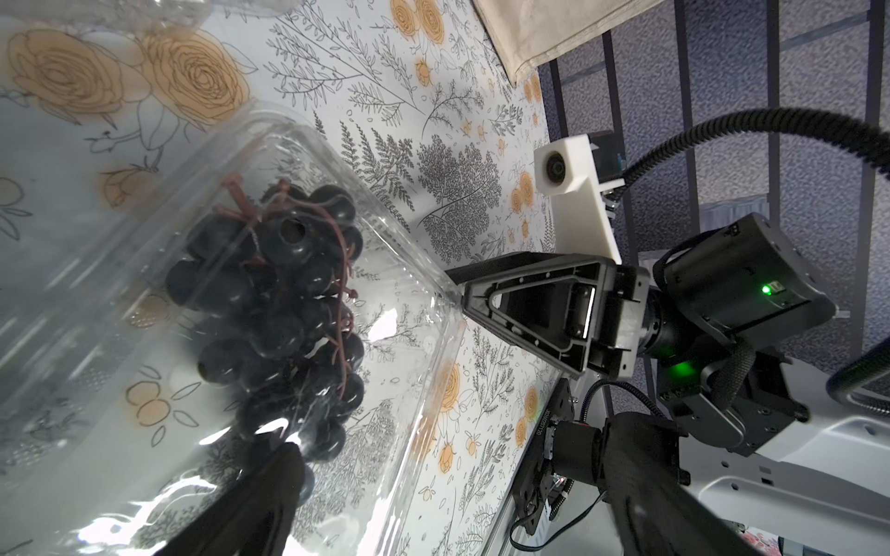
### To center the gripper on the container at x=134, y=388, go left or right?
left

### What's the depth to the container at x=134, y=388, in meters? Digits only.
0.119

